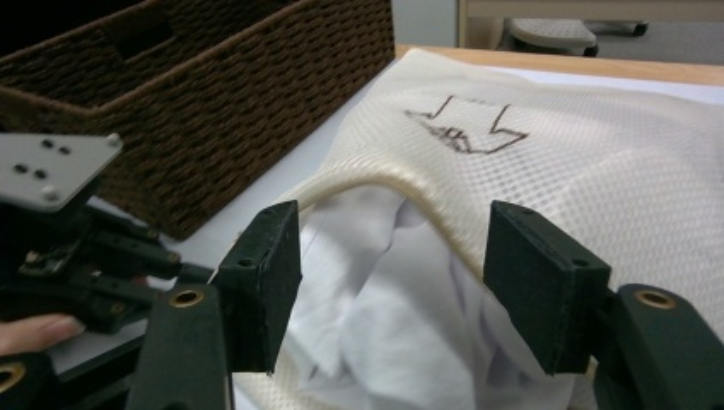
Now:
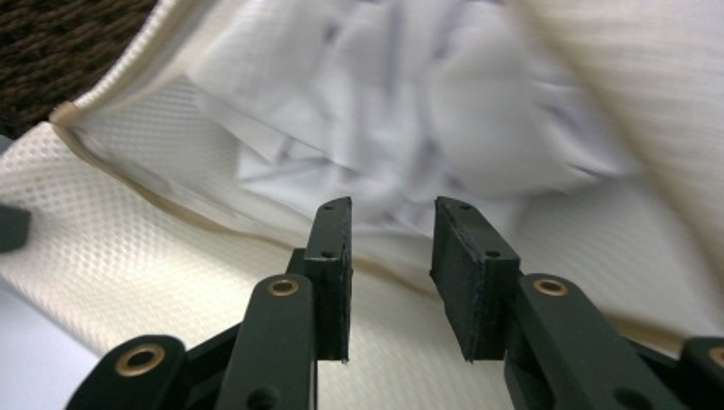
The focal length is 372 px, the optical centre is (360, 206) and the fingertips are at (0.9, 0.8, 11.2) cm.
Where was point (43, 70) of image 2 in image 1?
[189, 186]
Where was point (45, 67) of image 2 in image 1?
[190, 184]
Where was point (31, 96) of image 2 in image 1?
[180, 204]
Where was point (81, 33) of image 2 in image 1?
[214, 159]
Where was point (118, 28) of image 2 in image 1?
[240, 160]
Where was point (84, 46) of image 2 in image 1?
[214, 168]
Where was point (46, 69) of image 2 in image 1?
[191, 185]
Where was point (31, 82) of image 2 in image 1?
[181, 195]
